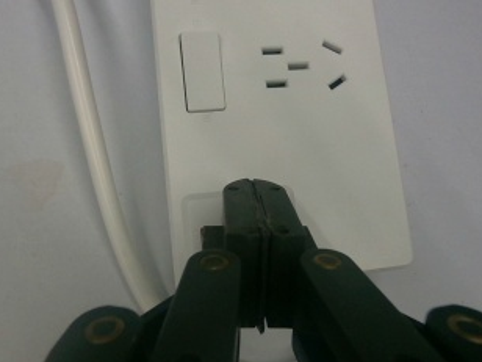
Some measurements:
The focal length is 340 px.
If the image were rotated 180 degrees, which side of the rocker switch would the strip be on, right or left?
left
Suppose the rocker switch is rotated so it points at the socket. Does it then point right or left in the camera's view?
right
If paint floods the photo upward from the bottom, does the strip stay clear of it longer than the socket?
no
